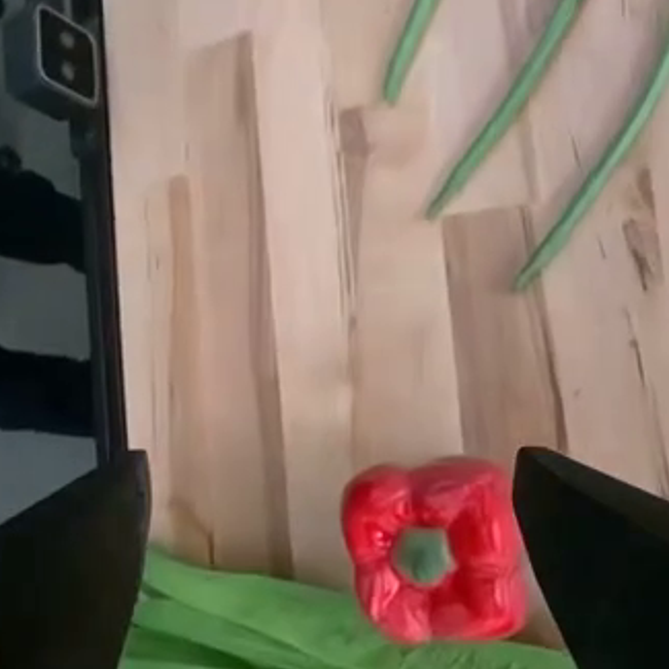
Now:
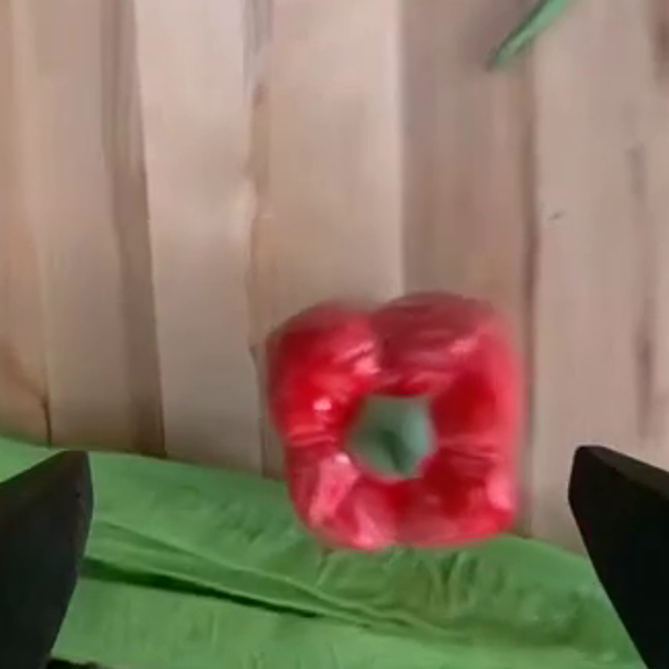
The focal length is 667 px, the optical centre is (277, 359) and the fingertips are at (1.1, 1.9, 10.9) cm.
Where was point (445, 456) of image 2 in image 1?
[461, 571]
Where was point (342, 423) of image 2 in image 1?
[390, 546]
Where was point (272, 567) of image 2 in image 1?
[363, 665]
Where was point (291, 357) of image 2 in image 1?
[354, 502]
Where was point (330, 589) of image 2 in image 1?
out of view
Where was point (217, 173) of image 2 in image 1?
[326, 379]
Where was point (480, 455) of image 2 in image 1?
[486, 570]
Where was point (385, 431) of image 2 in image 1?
[419, 552]
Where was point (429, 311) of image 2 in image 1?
[448, 469]
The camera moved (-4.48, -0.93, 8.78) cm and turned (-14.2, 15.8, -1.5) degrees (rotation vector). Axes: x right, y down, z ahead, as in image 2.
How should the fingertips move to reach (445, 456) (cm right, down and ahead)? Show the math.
Same point in image 1: (461, 571)
Lens distortion: small
Without the rotation = (461, 571) rotated by (14.2, -15.8, 1.5) degrees = (265, 396)
Shift in x = 265 - 445 = -180 px
Pixels from centre = 265 - 277 = -12 px
Depth = (focal length * move right - pixels from centre * move ahead) / shift = (667 * (-4.48) - (-12) * 8.78) / (-180) = (-2988.16 - (-105.36)) / (-180) = -2882.8 / (-180) = 16.0 cm
Right of the camera = (x - centre x) * depth / focal length = (445 - 277) * 16.0 / 667 = 4.0 cm
Down from the camera = (y - centre y) * depth / focal length = (456 - 359) * 16.0 / 667 = 2.3 cm
Offset = (right, down, depth) - fingertips = (4.0, 2.3, 16.0) - (1.1, 1.9, 10.9) = (2.9, 0.4, 5.1) cm
Is that point where the fingertips would close? no
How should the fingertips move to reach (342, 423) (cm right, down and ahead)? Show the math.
Same point in image 1: (390, 546)
Lens distortion: small
Without the rotation = (390, 546) rotated by (14.2, -15.8, 1.5) degrees = (200, 375)
Shift in x = 200 - 342 = -142 px
Pixels from centre = 200 - 277 = -77 px
Depth = (focal length * move right - pixels from centre * move ahead) / shift = (667 * (-4.48) - (-77) * 8.78) / (-142) = (-2988.16 - (-676.06)) / (-142) = -2312.1 / (-142) = 16.3 cm
Right of the camera = (x - centre x) * depth / focal length = (342 - 277) * 16.3 / 667 = 1.6 cm
Down from the camera = (y - centre y) * depth / focal length = (423 - 359) * 16.3 / 667 = 1.6 cm
Offset = (right, down, depth) - fingertips = (1.6, 1.6, 16.3) - (1.1, 1.9, 10.9) = (0.5, -0.3, 5.4) cm
Is that point where the fingertips would close? no
